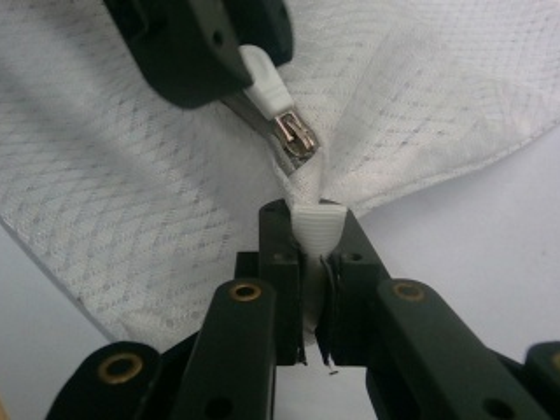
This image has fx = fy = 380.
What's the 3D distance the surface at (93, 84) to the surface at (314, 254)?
0.123 meters
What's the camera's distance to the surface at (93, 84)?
0.151 meters
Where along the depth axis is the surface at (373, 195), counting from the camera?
0.130 meters
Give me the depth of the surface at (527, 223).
0.158 meters
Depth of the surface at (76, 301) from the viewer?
0.121 meters
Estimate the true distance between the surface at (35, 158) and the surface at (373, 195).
0.122 meters
